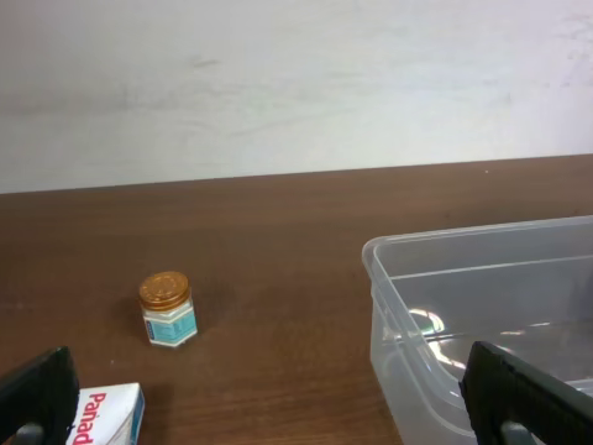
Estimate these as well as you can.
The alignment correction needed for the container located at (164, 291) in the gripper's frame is 3 in to the left and 4 in down.
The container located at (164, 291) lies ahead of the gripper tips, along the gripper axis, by 7 in.
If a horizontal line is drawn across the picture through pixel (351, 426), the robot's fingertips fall above it.
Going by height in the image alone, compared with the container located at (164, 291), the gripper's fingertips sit lower.
